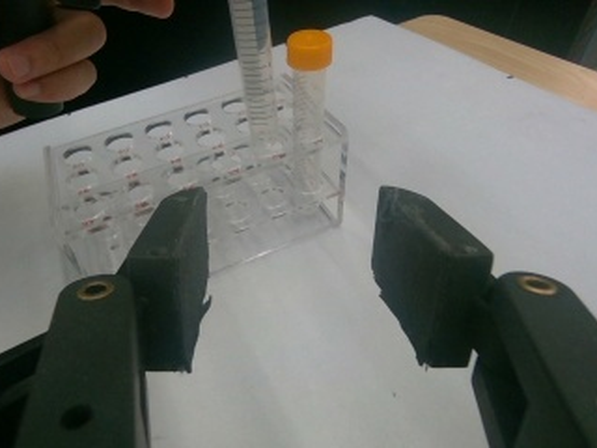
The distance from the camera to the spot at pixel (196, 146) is 21.9 centimeters.
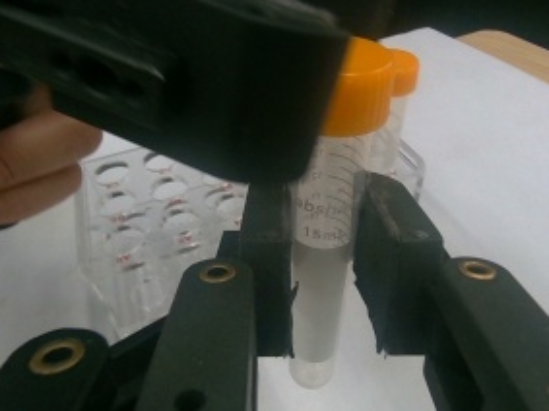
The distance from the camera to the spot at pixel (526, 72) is 38.9 centimeters.
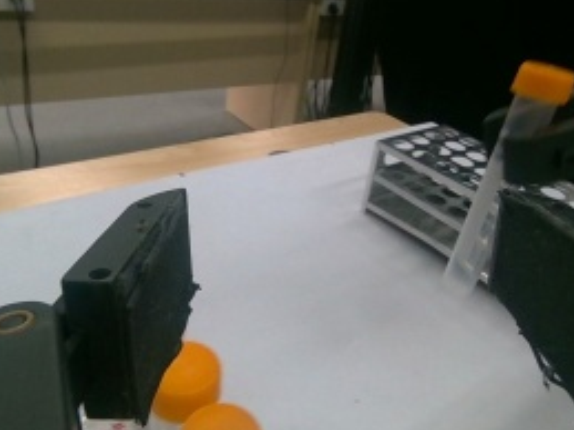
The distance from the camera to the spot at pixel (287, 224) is 42.3 centimeters.
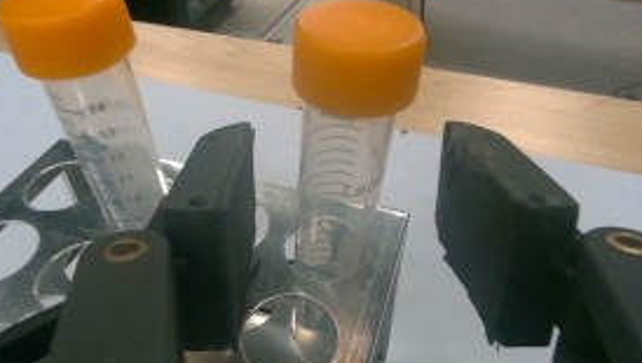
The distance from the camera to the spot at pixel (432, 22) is 188.4 centimeters.
